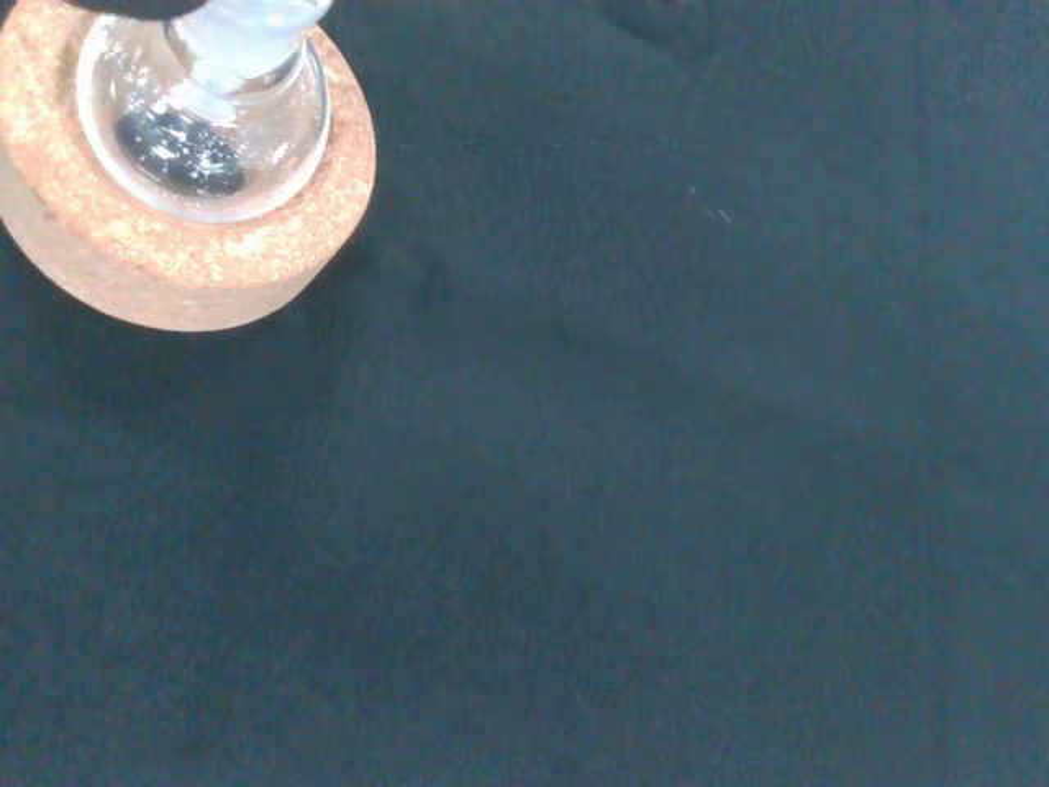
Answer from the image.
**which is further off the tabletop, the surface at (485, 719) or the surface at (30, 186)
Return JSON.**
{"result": "surface at (30, 186)"}

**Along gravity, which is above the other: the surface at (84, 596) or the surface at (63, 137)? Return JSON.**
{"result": "surface at (63, 137)"}

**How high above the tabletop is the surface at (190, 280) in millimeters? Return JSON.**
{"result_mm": 31}

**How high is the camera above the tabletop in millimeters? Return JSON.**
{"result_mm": 224}

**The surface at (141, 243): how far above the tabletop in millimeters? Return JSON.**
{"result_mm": 32}

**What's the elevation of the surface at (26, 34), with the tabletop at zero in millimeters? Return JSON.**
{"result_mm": 32}

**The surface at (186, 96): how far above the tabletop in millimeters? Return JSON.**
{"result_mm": 45}

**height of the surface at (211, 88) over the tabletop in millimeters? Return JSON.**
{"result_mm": 50}

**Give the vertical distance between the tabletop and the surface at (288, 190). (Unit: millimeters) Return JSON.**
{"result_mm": 33}

